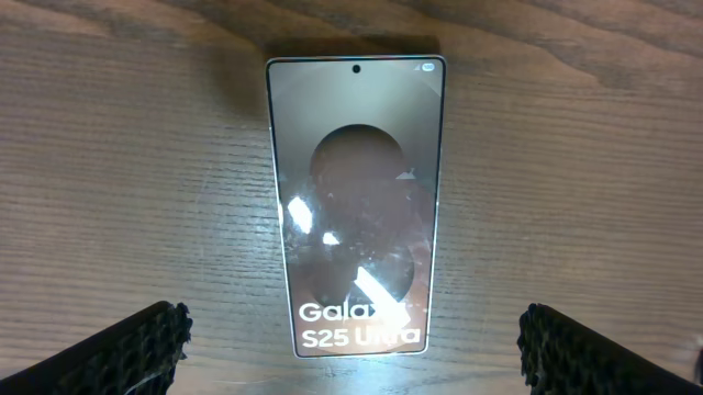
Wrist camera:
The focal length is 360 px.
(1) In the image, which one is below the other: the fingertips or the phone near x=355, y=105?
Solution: The fingertips.
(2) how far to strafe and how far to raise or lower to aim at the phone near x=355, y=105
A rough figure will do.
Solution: Right 0 centimeters and up 4 centimeters.
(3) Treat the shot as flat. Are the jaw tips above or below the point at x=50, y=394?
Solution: Above.
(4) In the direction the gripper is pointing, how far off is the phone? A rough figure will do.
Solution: Approx. 8 centimeters.
